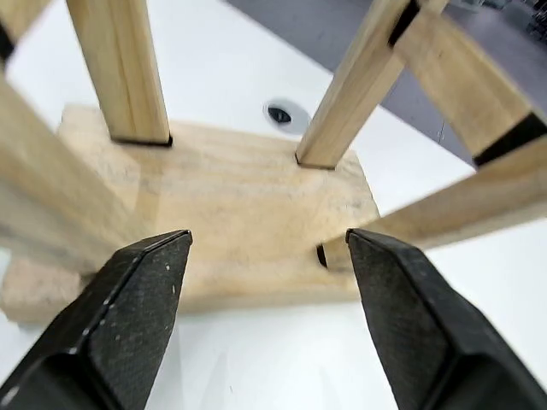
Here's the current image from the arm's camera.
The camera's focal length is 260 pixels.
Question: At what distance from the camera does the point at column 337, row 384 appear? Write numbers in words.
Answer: Seventeen centimetres.

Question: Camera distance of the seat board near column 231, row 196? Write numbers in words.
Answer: Nineteen centimetres.

